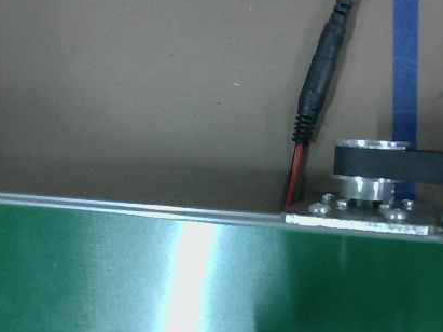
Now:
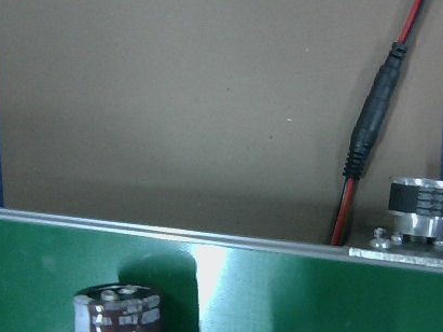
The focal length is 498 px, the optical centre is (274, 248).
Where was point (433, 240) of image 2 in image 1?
[379, 204]
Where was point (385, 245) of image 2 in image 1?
[324, 210]
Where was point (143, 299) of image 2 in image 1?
moved
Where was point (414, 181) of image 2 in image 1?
[357, 143]
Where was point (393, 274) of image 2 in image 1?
[331, 239]
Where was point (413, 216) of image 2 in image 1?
[357, 179]
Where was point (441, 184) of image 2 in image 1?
[384, 145]
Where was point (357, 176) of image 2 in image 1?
[306, 141]
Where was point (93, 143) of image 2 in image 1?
[39, 117]
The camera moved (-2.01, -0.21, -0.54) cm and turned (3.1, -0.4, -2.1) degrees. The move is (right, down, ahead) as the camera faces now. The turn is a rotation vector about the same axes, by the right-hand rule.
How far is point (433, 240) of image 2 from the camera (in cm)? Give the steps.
Same point in image 1: (379, 204)
Lens distortion: small
Corrected for the turn = (379, 204) rotated by (-3.1, 0.4, 2.1) degrees = (383, 235)
Shift in x = 383 - 433 = -50 px
Pixels from centre = 383 - 274 = 109 px
Depth = (focal length · move right - pixels from centre · move ahead) / shift = (498 · (-2.01) - 109 · (-0.54)) / (-50) = (-1000.98 - (-58.86)) / (-50) = -942.12 / (-50) = 18.8 cm
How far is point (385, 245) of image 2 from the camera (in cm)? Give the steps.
Same point in image 1: (324, 210)
Lens distortion: small
Corrected for the turn = (324, 210) rotated by (-3.1, 0.4, 2.1) degrees = (328, 239)
Shift in x = 328 - 385 = -57 px
Pixels from centre = 328 - 274 = 54 px
Depth = (focal length · move right - pixels from centre · move ahead) / shift = (498 · (-2.01) - 54 · (-0.54)) / (-57) = (-1000.98 - (-29.16)) / (-57) = -971.82 / (-57) = 17.0 cm
